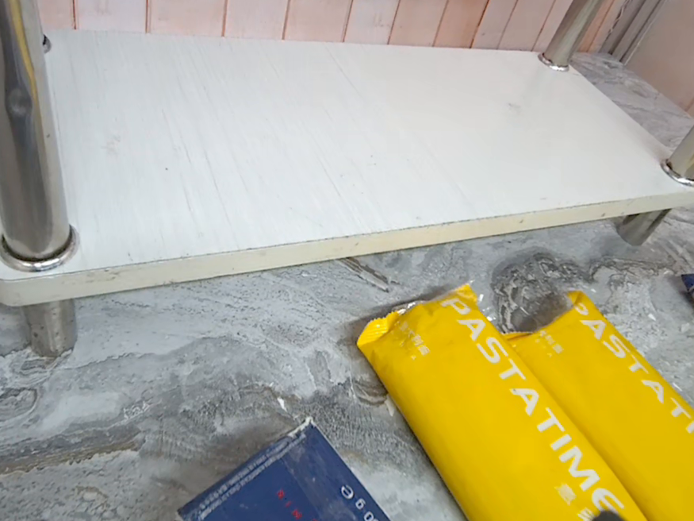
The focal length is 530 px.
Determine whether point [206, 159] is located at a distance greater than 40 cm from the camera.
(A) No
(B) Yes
A

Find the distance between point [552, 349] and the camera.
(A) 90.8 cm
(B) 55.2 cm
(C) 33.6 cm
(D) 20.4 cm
C

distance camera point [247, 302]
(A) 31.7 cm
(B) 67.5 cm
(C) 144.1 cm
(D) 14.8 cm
A

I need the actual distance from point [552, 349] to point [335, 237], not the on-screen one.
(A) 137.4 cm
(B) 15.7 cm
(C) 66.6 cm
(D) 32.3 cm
B

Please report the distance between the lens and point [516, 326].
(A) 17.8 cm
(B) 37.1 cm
B

